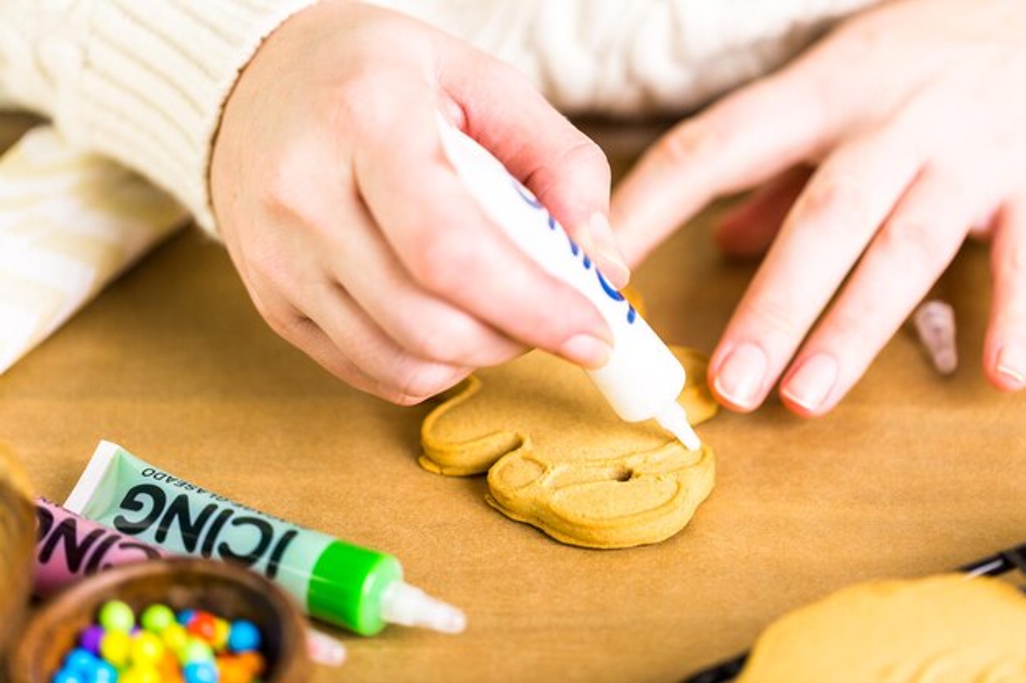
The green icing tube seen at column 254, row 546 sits 47 centimetres from the camera.
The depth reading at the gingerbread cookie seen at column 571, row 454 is 52 centimetres.
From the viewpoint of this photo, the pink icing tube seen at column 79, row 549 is 46 centimetres away.
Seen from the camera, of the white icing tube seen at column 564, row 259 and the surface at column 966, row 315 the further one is the surface at column 966, row 315.
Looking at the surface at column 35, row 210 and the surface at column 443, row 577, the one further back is the surface at column 35, row 210.
